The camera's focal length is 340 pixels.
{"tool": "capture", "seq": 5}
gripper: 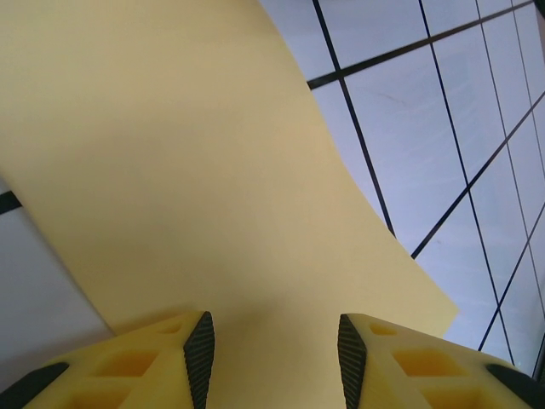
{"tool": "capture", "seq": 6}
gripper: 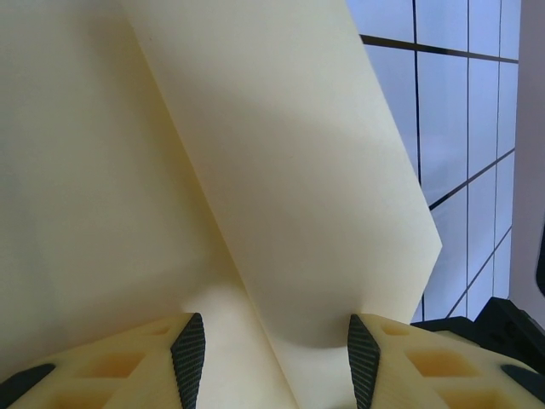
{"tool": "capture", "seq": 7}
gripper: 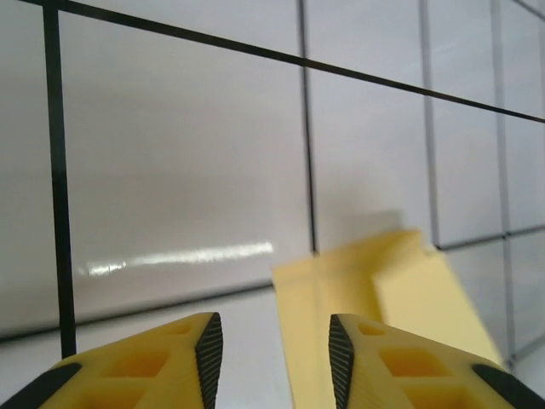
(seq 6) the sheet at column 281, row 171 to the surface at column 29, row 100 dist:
6cm
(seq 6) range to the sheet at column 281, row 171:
9cm
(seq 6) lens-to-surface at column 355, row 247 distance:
10cm
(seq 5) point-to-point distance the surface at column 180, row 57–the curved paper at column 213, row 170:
3cm
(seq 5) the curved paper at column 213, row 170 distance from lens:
10cm
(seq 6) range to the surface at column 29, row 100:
7cm
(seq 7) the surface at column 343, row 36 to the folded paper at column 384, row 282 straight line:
13cm
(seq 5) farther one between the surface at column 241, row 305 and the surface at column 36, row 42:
The surface at column 241, row 305
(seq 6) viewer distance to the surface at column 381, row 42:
16cm
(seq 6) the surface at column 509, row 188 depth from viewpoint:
41cm
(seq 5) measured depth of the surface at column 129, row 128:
9cm
